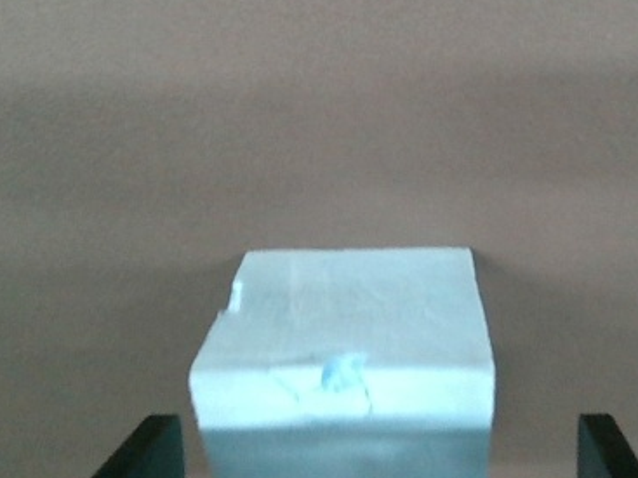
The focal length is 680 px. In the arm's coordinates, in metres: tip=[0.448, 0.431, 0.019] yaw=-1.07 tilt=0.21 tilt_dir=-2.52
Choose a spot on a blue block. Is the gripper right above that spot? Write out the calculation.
Blue block: pixel (348, 416)
Going straight down, the gripper lands at: (367, 445)
Error right in the image ≈ -0.003 m
Error up in the image ≈ 0.024 m
Image right, in the arm's axes = (cos(yaw), sin(yaw)) = (cos(-1.07), sin(-1.07)) = (0.480, -0.877)
Image up, in the arm's axes = (-sin(yaw), cos(yaw)) = (0.877, 0.480)
Move = error right × image right + error up × image up = -0.003 × (0.480, -0.877) + 0.024 × (0.877, 0.480) = (0.020, 0.014) m
Goal = tip + move = (0.448, 0.431) + (0.020, 0.014) = (0.468, 0.445) m
Distance to move = √(0.020² + 0.014²) = 0.024 m
Lined up (within 0.02 m)? 0.024 ≥ 0.02, so no
